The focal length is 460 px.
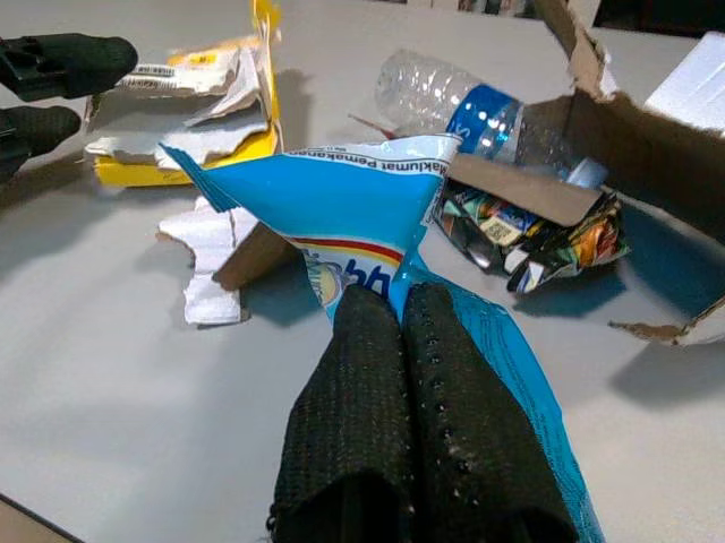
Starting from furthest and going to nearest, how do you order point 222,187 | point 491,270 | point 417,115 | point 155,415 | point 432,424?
point 417,115
point 491,270
point 155,415
point 222,187
point 432,424

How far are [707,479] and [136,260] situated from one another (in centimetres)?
27.4

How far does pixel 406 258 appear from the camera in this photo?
105 mm

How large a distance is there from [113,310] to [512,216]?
204 millimetres

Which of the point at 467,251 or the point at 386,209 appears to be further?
the point at 467,251

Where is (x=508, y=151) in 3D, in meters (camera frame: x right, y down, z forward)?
(0.085, -0.066, 0.264)

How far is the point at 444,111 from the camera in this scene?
28.3cm

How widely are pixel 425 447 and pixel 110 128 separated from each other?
0.972 feet

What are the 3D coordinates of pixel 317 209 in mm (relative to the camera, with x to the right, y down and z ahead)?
(-10, -13, 106)

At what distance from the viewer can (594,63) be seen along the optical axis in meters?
0.20

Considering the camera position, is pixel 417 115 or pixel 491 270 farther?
pixel 417 115

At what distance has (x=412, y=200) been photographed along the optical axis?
4.03 inches

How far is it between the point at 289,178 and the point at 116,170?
8.17 inches

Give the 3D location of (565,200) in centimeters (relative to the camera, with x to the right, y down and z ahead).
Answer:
(9.8, -3.0, 21.6)

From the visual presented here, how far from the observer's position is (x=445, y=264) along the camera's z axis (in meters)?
0.24

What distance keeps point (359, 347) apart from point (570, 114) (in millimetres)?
263

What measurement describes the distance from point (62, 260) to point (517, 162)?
0.26 metres

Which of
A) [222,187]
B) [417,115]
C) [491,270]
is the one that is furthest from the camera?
[417,115]

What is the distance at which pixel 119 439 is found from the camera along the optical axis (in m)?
0.17

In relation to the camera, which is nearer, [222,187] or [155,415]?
[222,187]

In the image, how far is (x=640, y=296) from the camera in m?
0.23

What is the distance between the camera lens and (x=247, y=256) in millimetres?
192

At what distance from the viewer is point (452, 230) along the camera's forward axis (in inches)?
9.49
